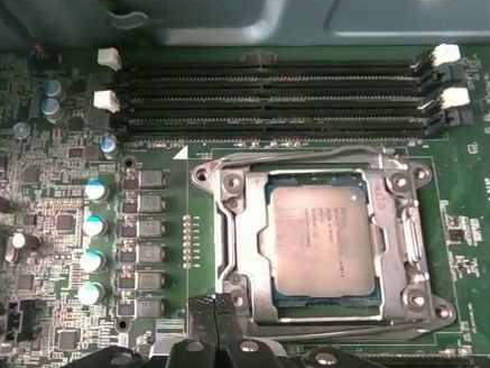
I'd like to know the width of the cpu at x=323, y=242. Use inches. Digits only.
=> 1.7
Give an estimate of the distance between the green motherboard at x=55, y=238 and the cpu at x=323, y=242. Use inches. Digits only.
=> 4.3
